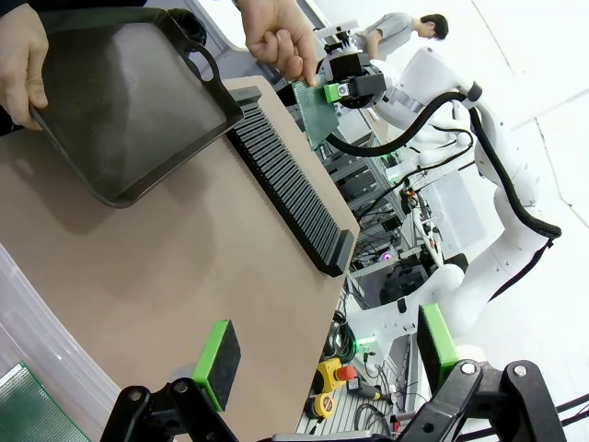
Depth check: which is nearer the camera, the point at [129, 321] or the point at [444, 292]? -> point at [129, 321]
What depth does the camera see the point at [131, 156] at, in m? Leave out the unit. -> 0.396
Camera-to-point at [412, 249] range, in m? Leave out the unit. -> 2.749
When you look at this photo, can you tell me which of the two, the point at [489, 36] or the point at [135, 52], is positioned farther away from the camera that took it? -> point at [489, 36]
